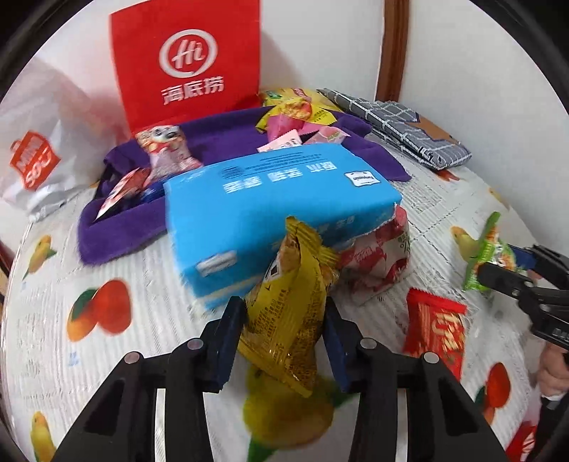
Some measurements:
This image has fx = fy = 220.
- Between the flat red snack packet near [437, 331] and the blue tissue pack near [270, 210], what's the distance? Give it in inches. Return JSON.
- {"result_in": 5.0}
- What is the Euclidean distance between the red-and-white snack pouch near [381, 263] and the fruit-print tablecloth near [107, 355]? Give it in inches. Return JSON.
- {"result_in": 8.0}
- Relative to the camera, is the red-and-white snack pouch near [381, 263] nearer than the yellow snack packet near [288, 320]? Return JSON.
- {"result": false}
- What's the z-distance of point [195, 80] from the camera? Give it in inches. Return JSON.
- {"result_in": 9.4}
